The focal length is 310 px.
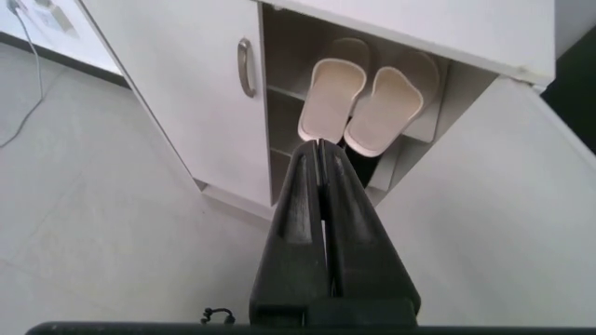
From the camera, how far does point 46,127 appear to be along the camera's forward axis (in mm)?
1102

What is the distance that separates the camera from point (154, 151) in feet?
3.45

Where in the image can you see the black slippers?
(366, 167)

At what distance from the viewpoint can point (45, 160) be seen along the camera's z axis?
1.06 m

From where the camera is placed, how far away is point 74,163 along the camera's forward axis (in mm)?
1047

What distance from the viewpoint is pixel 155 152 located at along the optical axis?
105.0 cm

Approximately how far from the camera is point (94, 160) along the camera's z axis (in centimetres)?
104.8

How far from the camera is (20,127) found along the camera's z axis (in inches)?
43.58
